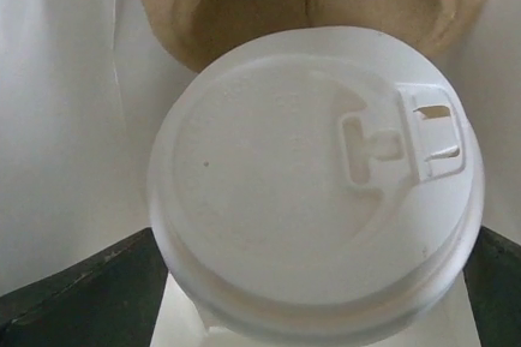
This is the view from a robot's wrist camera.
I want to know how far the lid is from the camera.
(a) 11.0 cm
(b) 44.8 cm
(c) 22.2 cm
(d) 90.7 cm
a
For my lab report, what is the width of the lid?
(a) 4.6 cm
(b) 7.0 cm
b
